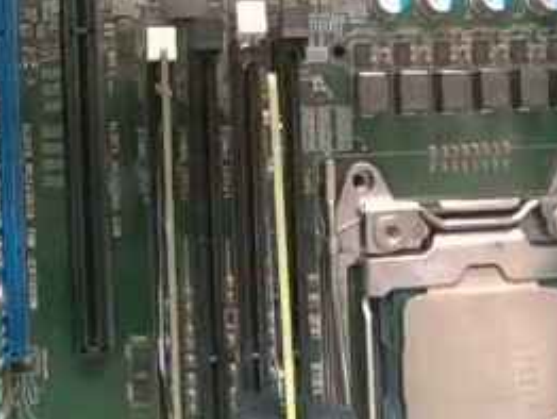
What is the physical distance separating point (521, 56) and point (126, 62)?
100 millimetres

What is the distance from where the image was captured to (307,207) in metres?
0.21

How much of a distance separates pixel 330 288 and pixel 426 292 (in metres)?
0.02

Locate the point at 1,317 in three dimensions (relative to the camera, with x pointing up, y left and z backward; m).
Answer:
(-0.024, 0.062, -0.188)

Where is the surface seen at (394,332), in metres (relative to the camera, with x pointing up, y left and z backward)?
(-0.030, -0.028, -0.213)

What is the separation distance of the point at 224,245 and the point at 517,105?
0.268 feet

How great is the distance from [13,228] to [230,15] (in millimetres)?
72

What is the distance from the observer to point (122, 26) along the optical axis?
20.0cm

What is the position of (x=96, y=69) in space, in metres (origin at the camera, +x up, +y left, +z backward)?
(0.033, 0.042, -0.192)

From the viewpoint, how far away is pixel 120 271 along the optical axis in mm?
206

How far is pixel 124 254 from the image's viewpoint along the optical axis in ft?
0.67

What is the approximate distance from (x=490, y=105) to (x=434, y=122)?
0.046 feet

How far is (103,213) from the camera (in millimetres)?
197

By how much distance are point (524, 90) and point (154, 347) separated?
0.11m

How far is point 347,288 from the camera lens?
212 millimetres

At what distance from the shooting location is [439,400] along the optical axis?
21.5 centimetres

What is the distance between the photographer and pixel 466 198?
21.6 cm

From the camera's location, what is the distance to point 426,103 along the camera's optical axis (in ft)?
0.69
